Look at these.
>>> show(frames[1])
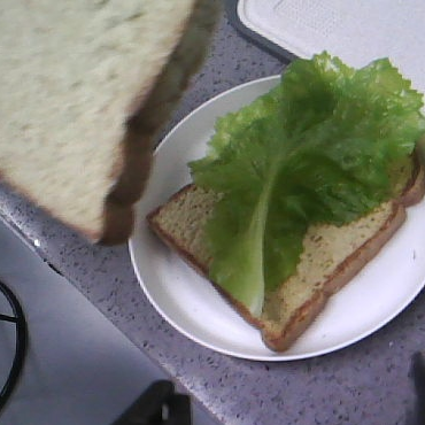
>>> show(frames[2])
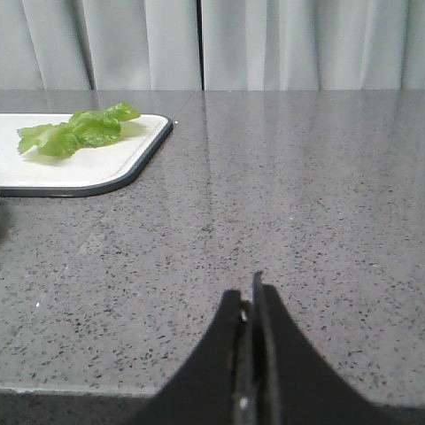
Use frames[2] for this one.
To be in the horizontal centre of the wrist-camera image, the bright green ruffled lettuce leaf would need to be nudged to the right.
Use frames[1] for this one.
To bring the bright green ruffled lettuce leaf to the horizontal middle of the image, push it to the left.
